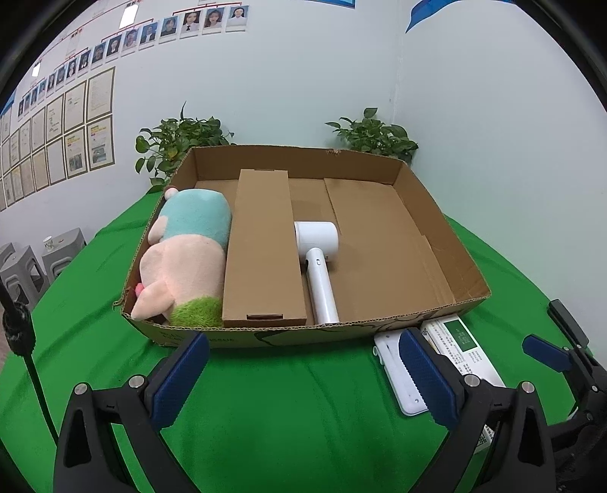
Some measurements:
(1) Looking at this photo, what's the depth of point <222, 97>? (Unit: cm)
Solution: 97.5
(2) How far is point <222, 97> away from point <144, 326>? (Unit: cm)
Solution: 126.2
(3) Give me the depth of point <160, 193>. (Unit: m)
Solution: 0.832
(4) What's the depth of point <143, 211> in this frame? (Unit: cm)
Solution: 63.6
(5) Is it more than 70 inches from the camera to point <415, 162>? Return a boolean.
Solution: false
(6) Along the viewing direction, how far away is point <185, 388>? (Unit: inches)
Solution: 3.0
